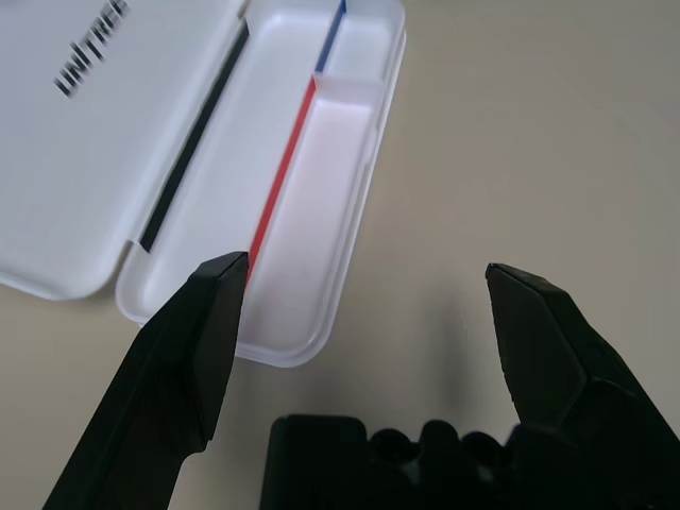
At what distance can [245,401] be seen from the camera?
146 millimetres

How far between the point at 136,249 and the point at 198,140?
59 mm

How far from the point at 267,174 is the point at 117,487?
141mm

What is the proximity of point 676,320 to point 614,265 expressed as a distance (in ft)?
0.09

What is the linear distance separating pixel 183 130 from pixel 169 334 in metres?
0.14

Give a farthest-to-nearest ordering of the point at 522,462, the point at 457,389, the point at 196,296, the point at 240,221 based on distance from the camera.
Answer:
the point at 240,221 > the point at 457,389 > the point at 196,296 > the point at 522,462

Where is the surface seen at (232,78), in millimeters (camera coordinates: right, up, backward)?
(-53, 90, -209)

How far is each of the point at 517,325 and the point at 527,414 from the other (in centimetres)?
2.0

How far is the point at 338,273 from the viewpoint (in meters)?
0.16

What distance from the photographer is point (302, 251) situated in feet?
0.54

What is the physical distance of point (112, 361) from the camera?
0.15 meters

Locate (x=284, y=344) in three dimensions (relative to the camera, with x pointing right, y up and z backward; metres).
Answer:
(-0.020, -0.031, -0.152)

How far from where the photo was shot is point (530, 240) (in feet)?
0.53

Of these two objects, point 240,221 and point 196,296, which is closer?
point 196,296

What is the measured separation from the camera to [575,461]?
0.06 meters

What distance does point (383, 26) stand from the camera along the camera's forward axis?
0.658 ft

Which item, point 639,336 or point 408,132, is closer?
point 639,336

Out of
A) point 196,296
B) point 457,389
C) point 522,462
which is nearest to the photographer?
point 522,462

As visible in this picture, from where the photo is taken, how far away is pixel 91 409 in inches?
5.84

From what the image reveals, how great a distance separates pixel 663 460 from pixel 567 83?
180 millimetres

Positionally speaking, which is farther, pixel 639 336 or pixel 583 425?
pixel 639 336

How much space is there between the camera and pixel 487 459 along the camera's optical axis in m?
0.06

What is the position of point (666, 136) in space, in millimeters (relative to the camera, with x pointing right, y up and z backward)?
(141, 52, -178)
